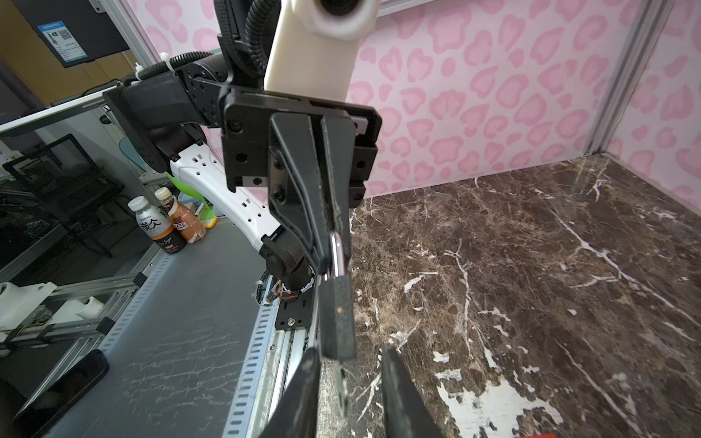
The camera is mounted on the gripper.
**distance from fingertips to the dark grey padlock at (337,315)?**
1.8 cm

